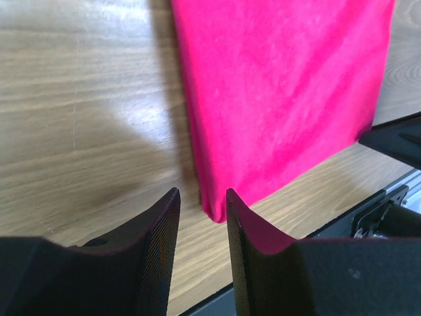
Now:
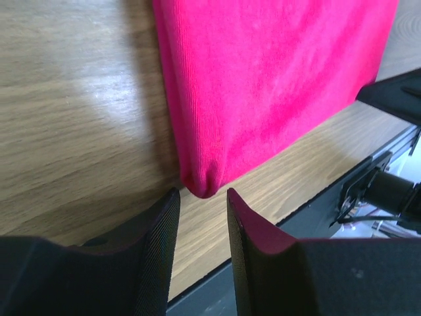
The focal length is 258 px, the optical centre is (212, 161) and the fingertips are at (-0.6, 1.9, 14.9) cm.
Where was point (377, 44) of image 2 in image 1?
[370, 96]
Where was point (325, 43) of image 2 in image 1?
[318, 102]
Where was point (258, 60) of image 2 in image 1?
[261, 120]
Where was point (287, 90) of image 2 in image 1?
[286, 140]
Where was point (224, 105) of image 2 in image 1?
[234, 155]
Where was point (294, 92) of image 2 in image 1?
[292, 141]
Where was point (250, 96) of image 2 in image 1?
[255, 146]
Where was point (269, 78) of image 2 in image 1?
[270, 132]
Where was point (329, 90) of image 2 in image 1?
[325, 137]
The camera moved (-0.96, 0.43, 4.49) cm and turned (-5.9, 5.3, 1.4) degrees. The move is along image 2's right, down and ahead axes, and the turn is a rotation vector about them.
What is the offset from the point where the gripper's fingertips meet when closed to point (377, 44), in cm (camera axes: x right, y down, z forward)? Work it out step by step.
In image 1: (370, 96)
Lens distortion: small
Corrected for the turn = (370, 96) rotated by (5.9, -5.3, -1.4) degrees = (341, 67)
Disparity in x = 341 - 377 = -36 px
Pixels from centre = 341 - 212 = 129 px
Depth = (focal length * move right - pixels from centre * move ahead) / disparity = (258 * (-0.96) - 129 * 4.49) / (-36) = (-247.68 - 579.21) / (-36) = -826.89 / (-36) = 23.0 cm
Right of the camera ~ 15.0 cm
Down from the camera ~ -10.5 cm
Offset = (right, down, depth) - fingertips = (15.0, -10.5, 23.0) - (-0.6, 1.9, 14.9) = (15.6, -12.4, 8.1) cm
Would closing now pinch that exact spot? no
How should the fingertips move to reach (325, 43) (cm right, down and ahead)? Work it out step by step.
In image 1: (318, 102)
Lens distortion: small
Corrected for the turn = (318, 102) rotated by (5.9, -5.3, -1.4) degrees = (292, 73)
Disparity in x = 292 - 325 = -33 px
Pixels from centre = 292 - 212 = 80 px
Depth = (focal length * move right - pixels from centre * move ahead) / disparity = (258 * (-0.96) - 80 * 4.49) / (-33) = (-247.68 - 359.2) / (-33) = -606.88 / (-33) = 18.4 cm
Right of the camera ~ 8.2 cm
Down from the camera ~ -8.5 cm
Offset = (right, down, depth) - fingertips = (8.2, -8.5, 18.4) - (-0.6, 1.9, 14.9) = (8.8, -10.4, 3.5) cm
Would closing now pinch that exact spot? no
